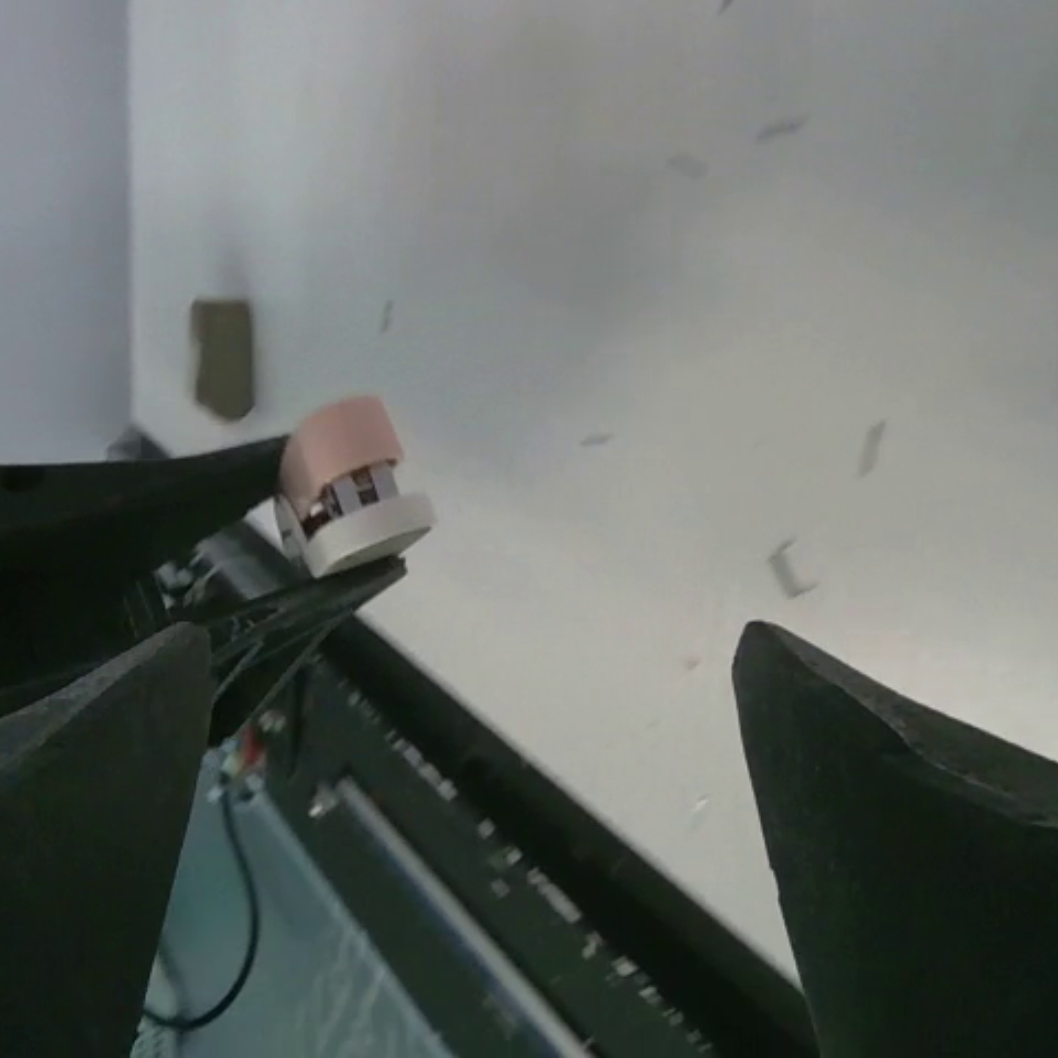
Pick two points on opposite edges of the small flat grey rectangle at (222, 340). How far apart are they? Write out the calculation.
Real size: about 6.5 cm
Edges: (222, 298), (222, 419)
Apparent size = 419 - 298 = 121 px
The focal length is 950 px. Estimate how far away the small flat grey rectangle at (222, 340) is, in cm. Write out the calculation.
Depth = focal length * real size / apparent size = 950 * 6.5 / 121 = 51.0 cm
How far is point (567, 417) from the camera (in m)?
0.304
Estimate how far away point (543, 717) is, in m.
0.333
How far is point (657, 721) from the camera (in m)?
0.284
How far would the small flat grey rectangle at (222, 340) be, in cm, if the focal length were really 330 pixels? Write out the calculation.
Depth = focal length * real size / apparent size = 330 * 6.5 / 121 = 17.7 cm
